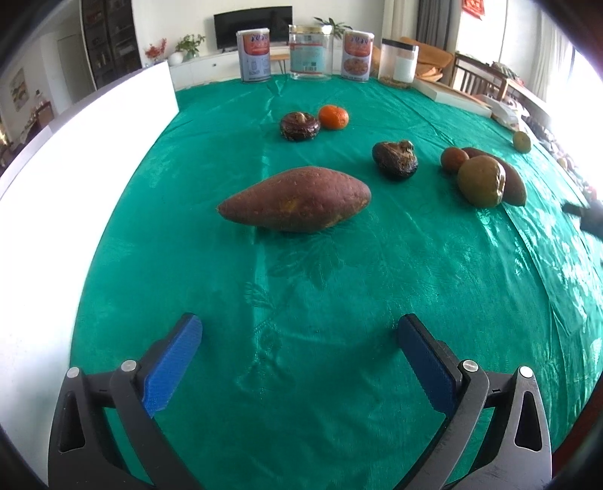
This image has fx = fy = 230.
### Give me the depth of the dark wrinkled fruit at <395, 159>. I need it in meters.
Close to 0.166 meters.

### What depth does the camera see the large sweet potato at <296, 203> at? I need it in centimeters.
Maybe 12.2 centimeters.

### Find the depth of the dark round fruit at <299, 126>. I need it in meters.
Depth: 0.203 meters.

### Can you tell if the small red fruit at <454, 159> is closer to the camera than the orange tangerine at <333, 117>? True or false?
True.

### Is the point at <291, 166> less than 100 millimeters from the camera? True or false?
False.

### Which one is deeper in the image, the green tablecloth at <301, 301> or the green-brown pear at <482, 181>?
Farther: the green-brown pear

